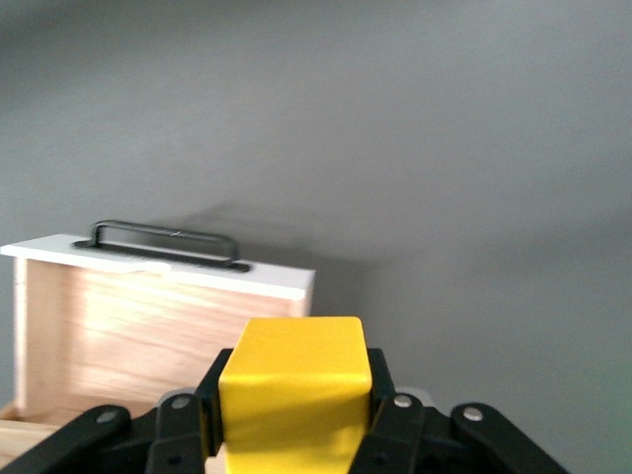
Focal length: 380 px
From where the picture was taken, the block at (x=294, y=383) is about 4.5 in away.
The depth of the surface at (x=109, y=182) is 21.1 in.
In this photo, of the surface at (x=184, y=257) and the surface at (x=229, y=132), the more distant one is the surface at (x=229, y=132).
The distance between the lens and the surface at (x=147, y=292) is 17.8 in.
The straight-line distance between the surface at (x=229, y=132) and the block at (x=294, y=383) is 17.5 in.
